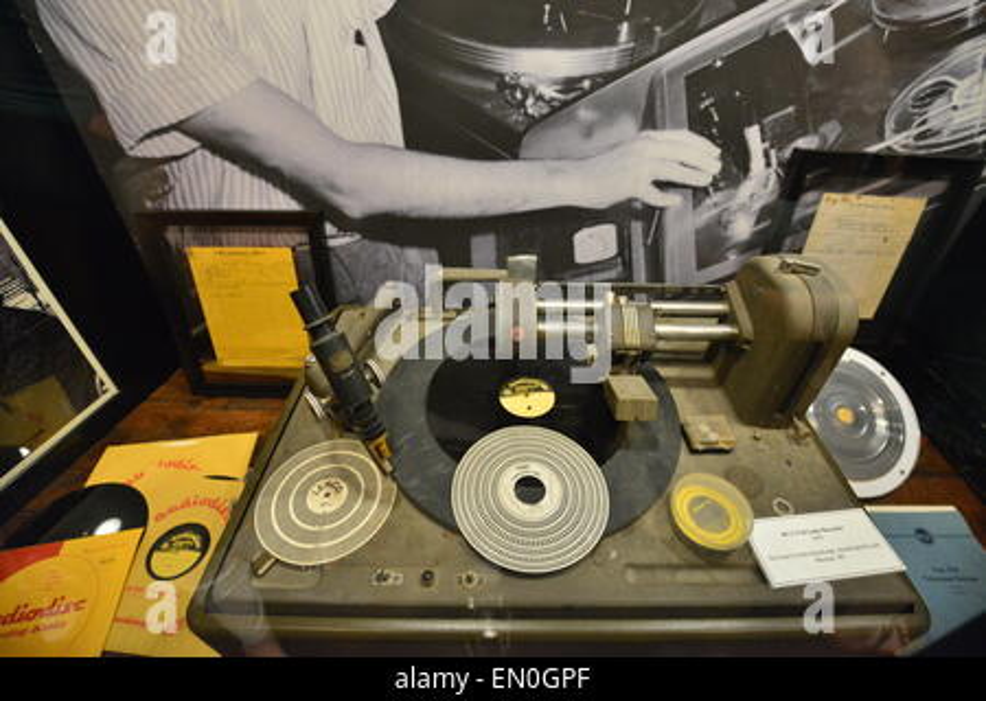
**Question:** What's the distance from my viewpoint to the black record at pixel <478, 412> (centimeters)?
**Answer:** Depth: 71.5 centimetres.

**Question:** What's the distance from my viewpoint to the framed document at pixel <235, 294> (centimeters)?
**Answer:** Depth: 91.6 centimetres.

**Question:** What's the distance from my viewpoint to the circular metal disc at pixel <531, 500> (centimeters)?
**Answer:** Depth: 61.0 centimetres.

